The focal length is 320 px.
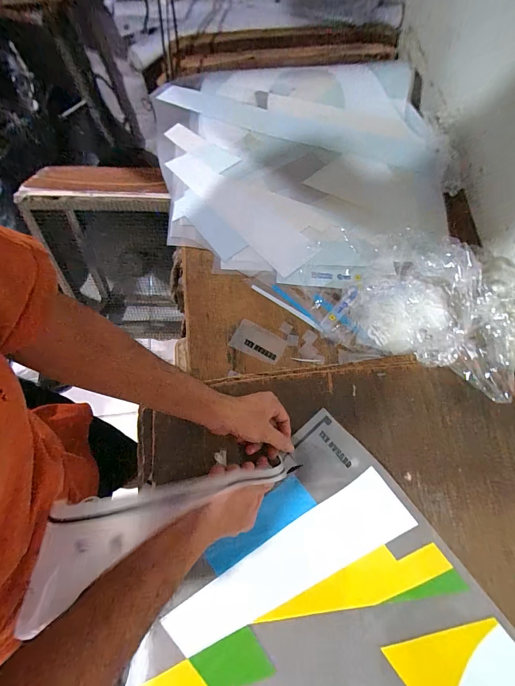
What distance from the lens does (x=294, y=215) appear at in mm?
655

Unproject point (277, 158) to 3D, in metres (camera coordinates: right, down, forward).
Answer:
(0.044, -0.399, 0.690)

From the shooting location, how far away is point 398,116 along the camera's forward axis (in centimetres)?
70.3

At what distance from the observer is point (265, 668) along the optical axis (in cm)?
40.0

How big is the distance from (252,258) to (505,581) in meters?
0.646

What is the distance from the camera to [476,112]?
0.623 m

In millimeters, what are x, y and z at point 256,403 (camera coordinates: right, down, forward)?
(-2, 82, 433)

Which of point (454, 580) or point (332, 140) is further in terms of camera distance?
point (332, 140)

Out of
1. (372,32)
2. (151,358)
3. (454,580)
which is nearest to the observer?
(151,358)

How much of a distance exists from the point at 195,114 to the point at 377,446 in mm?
768

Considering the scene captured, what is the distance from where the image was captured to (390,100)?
701mm

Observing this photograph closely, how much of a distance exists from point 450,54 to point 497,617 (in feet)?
3.485

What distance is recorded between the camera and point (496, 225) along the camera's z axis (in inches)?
23.74

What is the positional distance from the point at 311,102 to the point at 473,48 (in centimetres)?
36.5

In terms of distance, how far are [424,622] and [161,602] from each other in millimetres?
368

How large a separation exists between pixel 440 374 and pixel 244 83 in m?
0.715

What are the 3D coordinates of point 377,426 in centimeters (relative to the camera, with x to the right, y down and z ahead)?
(19.5, 13.5, 51.5)

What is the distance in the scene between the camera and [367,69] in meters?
0.710

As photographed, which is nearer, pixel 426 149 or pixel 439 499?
pixel 439 499

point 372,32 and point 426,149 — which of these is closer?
point 426,149

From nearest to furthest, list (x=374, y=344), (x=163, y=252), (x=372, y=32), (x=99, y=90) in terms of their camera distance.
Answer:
(x=374, y=344) < (x=372, y=32) < (x=163, y=252) < (x=99, y=90)

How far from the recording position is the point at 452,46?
0.705 metres

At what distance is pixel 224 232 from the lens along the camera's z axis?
0.640m
